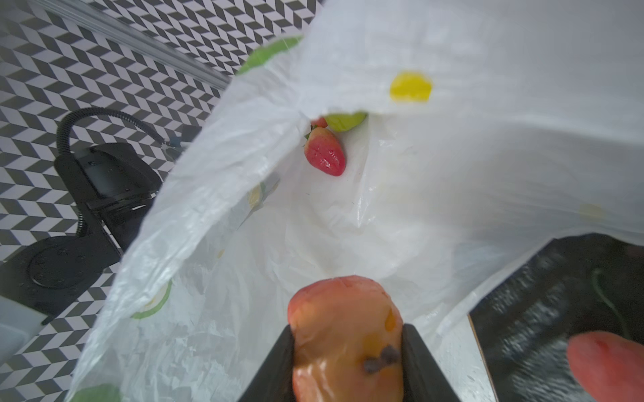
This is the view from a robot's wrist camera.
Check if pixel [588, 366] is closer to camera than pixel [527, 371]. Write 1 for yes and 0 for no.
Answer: 1
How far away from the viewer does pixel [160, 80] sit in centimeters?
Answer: 55.9
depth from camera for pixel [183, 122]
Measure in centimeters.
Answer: 59.4
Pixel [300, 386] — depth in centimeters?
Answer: 7.2
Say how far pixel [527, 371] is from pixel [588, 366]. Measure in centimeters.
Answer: 3.9
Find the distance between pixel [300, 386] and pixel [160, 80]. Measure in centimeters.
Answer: 74.0
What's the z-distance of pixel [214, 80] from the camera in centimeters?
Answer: 61.0
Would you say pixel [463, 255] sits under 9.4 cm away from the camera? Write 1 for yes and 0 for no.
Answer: 0
